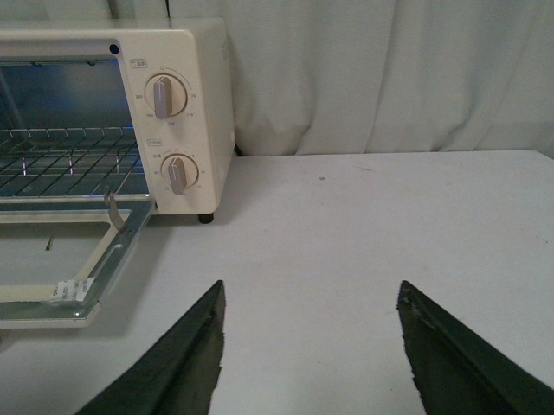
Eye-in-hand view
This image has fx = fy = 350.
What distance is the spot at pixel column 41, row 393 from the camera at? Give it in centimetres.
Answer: 23.0
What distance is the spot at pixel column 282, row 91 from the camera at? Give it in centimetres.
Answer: 49.6
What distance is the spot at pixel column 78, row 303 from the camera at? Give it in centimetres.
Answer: 23.9
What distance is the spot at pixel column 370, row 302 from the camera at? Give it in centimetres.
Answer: 29.5
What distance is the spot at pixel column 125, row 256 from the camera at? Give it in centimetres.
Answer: 28.9
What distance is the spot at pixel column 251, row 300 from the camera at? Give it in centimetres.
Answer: 29.9
